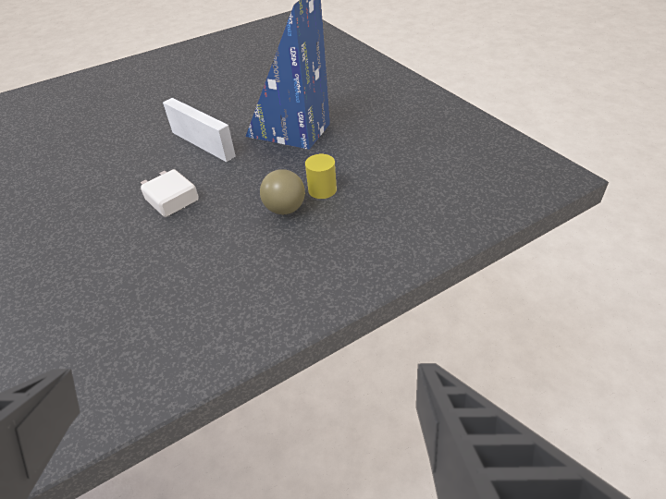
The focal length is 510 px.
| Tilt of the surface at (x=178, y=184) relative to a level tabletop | 0° |
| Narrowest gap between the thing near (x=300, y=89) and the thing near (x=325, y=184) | 62mm |
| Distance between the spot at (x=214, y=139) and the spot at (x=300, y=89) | 109mm |
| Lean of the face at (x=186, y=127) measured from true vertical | 0° |
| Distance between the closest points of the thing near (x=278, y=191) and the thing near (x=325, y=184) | 10mm |
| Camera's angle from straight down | 45° |
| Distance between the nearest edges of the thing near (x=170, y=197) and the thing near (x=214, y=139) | 55mm |
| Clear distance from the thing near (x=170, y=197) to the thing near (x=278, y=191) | 70mm |
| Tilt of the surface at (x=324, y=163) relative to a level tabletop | 0° |
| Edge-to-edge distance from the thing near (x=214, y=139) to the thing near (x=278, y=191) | 89mm |
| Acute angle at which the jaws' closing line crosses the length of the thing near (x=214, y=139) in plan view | 42° |
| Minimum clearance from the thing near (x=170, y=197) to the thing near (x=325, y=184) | 111mm |
